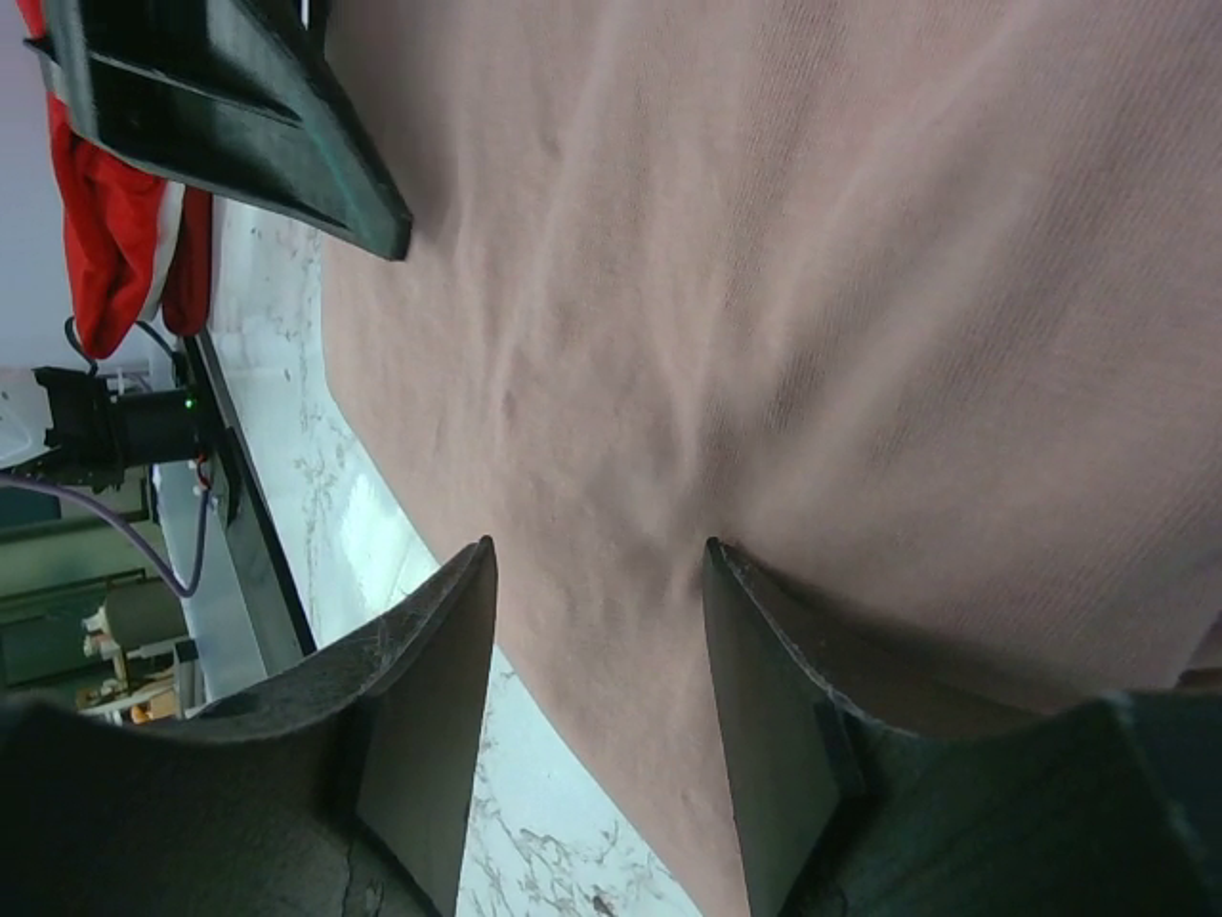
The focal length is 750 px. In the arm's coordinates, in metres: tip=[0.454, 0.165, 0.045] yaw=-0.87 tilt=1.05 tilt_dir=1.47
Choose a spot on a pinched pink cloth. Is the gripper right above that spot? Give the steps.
Pinched pink cloth: pixel (837, 287)
Where the gripper would land: (670, 544)
Offset right in the image ≈ 0.042 m
Offset up in the image ≈ 0.052 m
Image right, in the arm's axes = (cos(yaw), sin(yaw)) = (cos(-0.87), sin(-0.87)) = (0.645, -0.764)
Image up, in the arm's axes = (-sin(yaw), cos(yaw)) = (0.764, 0.645)
Move = offset right × image right + offset up × image up = 0.042 × (0.645, -0.764) + 0.052 × (0.764, 0.645) = (0.067, 0.001) m
Goal = tip + move = (0.454, 0.165) + (0.067, 0.001) = (0.521, 0.166) m
Length of the move = √(0.067² + 0.001²) = 0.067 m
Lined up (within 0.02 m)? 0.067 ≥ 0.02, so no
